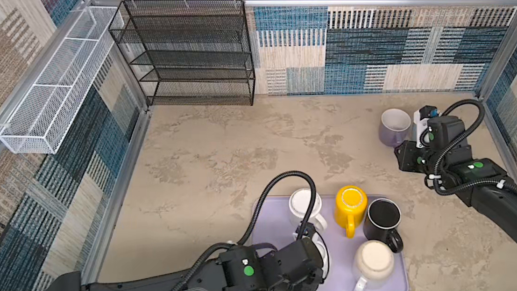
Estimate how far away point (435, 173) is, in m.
0.642
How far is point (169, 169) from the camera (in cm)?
106.0
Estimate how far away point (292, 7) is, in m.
1.015
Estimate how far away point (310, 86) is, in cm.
124.8
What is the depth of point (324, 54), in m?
1.151
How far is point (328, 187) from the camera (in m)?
1.031
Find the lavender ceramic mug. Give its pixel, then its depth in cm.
(395, 124), 110.6 cm
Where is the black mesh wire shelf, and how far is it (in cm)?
(180, 52), 112.6 cm
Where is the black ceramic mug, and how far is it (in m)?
(383, 215), 0.848 m
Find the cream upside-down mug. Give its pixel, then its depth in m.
(374, 259), 0.788 m
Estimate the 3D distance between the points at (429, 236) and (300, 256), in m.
0.488
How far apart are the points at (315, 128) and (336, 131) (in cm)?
6.7
